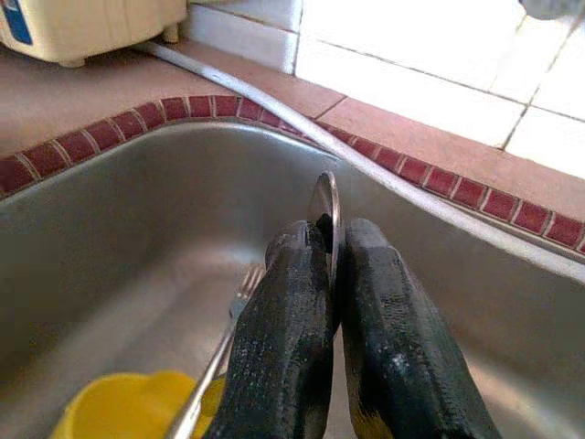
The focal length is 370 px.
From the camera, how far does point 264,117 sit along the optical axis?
28.5cm

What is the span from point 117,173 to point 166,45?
173mm

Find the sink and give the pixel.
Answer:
(137, 219)

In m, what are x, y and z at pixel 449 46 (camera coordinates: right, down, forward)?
(0.121, -0.128, 0.276)

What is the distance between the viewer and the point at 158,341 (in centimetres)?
29.6

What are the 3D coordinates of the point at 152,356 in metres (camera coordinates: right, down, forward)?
(-0.109, 0.112, 0.286)

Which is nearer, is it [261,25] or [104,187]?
[104,187]

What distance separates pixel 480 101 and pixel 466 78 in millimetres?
21

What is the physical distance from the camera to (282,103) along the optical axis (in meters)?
0.281

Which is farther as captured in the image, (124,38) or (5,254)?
(124,38)

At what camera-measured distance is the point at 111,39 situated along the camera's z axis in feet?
0.902

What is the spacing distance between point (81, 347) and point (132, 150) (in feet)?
0.496

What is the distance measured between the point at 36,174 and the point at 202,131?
119 mm

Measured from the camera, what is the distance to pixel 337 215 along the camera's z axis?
0.088 m

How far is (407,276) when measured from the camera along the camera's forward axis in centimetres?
6.9

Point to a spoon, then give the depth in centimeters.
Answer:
(324,215), 9.4 centimeters

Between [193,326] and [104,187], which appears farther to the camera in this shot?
[193,326]

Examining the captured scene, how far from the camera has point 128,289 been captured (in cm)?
30.5

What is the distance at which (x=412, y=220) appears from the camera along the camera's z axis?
250 millimetres
